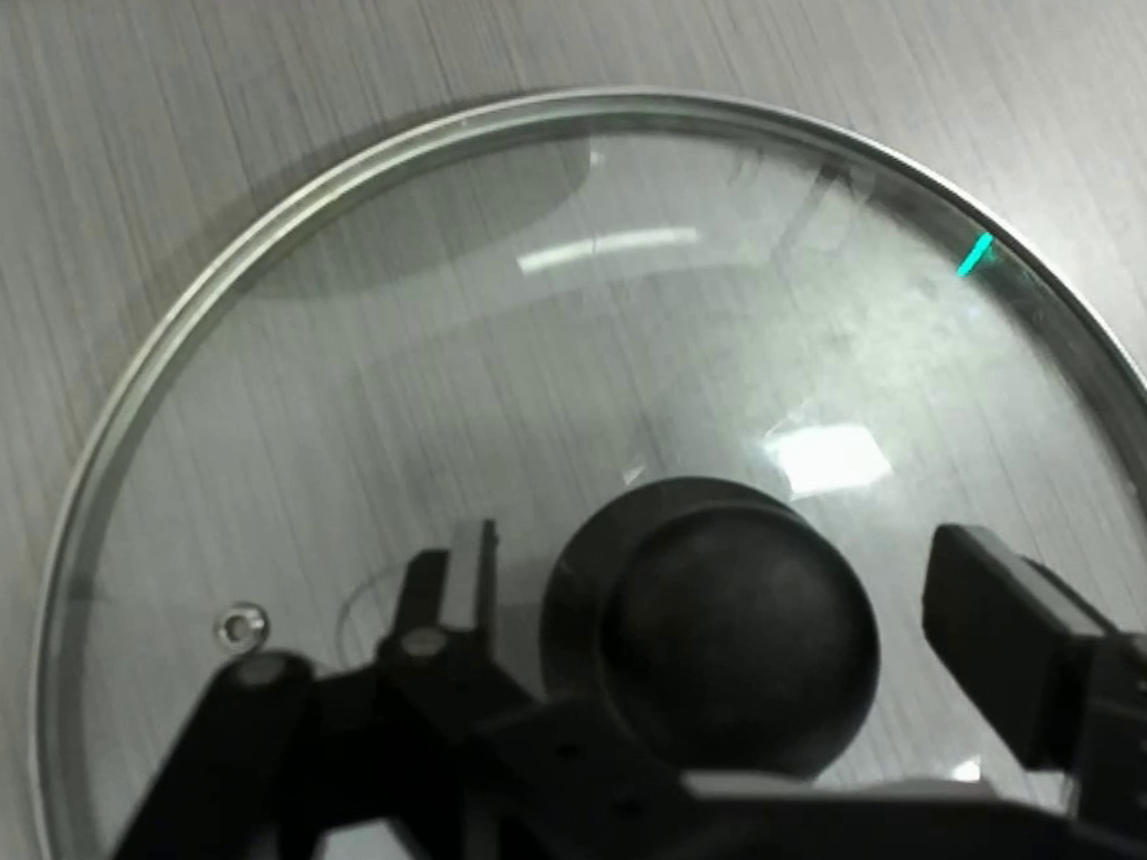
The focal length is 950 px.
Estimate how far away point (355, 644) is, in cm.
20.5
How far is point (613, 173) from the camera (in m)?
0.227
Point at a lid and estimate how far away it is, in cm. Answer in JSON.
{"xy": [620, 288], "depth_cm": 22.4}
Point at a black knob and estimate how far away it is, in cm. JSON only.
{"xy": [708, 630], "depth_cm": 15.1}
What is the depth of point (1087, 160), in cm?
24.0
